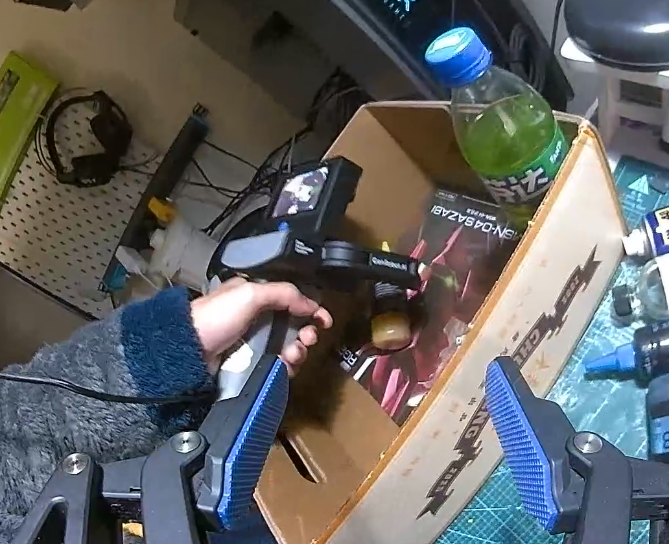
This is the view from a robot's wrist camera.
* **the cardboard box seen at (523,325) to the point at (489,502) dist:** 17 centimetres.
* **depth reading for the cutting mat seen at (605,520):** 5 centimetres.
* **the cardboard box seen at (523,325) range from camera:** 23 centimetres.
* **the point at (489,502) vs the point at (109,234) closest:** The point at (489,502).
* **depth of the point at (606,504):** 5 centimetres.
